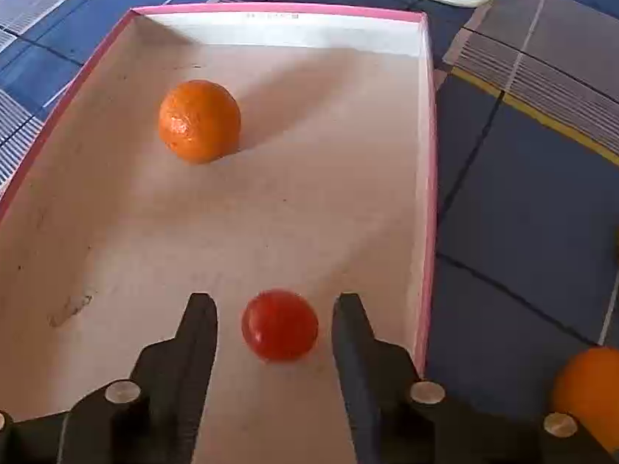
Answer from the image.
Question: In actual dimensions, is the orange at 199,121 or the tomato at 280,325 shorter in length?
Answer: tomato

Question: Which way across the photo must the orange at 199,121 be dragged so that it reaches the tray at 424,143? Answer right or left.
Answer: right

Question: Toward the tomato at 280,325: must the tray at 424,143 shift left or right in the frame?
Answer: left

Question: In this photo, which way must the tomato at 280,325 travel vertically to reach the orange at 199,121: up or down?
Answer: up

